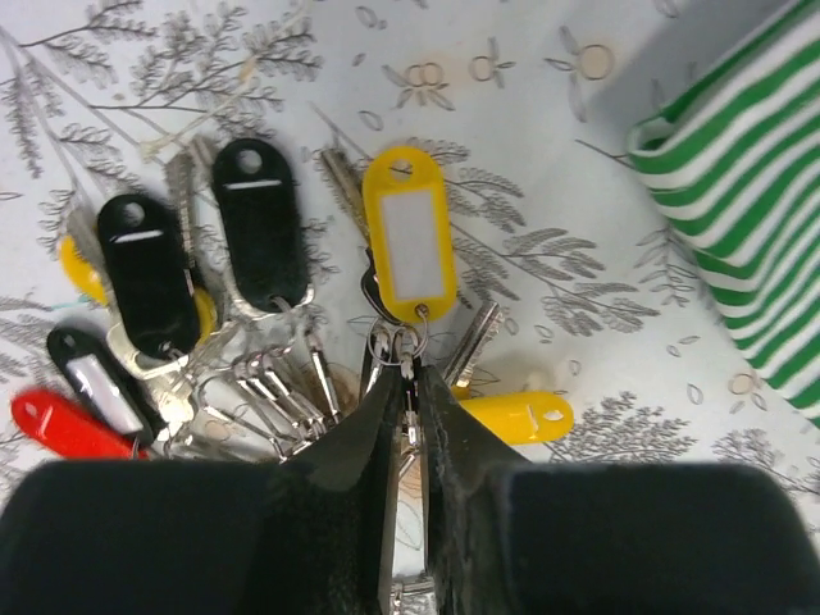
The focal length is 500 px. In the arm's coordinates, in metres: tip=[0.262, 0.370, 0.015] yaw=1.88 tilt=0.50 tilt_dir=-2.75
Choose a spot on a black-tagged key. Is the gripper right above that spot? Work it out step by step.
Black-tagged key: pixel (254, 192)
Going straight down, the gripper lands at: (413, 363)
Offset right in the picture ~ -0.042 m
Offset up in the picture ~ 0.053 m
Picture right, in the arm's axes = (cos(yaw), sin(yaw)) = (cos(1.88), sin(1.88)) = (-0.304, 0.953)
Picture up, in the arm's axes = (-sin(yaw), cos(yaw)) = (-0.953, -0.304)
Move = offset right * picture right + offset up * picture up = -0.042 * (-0.304, 0.953) + 0.053 * (-0.953, -0.304) = (-0.038, -0.056) m
Target = tip + move = (0.262, 0.370) + (-0.038, -0.056) = (0.224, 0.314) m
Length of the move = sqrt((-0.038)**2 + (-0.056)**2) = 0.068 m
Lined up (within 0.02 m)? 0.068 >= 0.02, so no
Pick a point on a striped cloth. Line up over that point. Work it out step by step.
Striped cloth: pixel (727, 160)
Going straight down, the gripper lands at: (413, 363)
Offset right in the picture ~ 0.063 m
Offset up in the picture ~ 0.064 m
Picture right, in the arm's axes = (cos(yaw), sin(yaw)) = (cos(1.88), sin(1.88)) = (-0.304, 0.953)
Picture up, in the arm's axes = (-sin(yaw), cos(yaw)) = (-0.953, -0.304)
Move = offset right * picture right + offset up * picture up = 0.063 * (-0.304, 0.953) + 0.064 * (-0.953, -0.304) = (-0.080, 0.041) m
Target = tip + move = (0.262, 0.370) + (-0.080, 0.041) = (0.182, 0.411) m
Length of the move = sqrt((-0.080)**2 + 0.041**2) = 0.090 m
Lined up before the move (within 0.02 m)? 0.090 >= 0.02, so no
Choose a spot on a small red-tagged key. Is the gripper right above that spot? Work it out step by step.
Small red-tagged key: pixel (44, 415)
Going straight down, the gripper lands at: (413, 363)
Offset right in the picture ~ -0.124 m
Offset up in the picture ~ -0.021 m
Picture right, in the arm's axes = (cos(yaw), sin(yaw)) = (cos(1.88), sin(1.88)) = (-0.304, 0.953)
Picture up, in the arm's axes = (-sin(yaw), cos(yaw)) = (-0.953, -0.304)
Move = offset right * picture right + offset up * picture up = -0.124 * (-0.304, 0.953) + (-0.021) * (-0.953, -0.304) = (0.058, -0.112) m
Target = tip + move = (0.262, 0.370) + (0.058, -0.112) = (0.320, 0.258) m
Length of the move = sqrt(0.058**2 + (-0.112)**2) = 0.126 m
Lined up (within 0.02 m)? 0.126 >= 0.02, so no
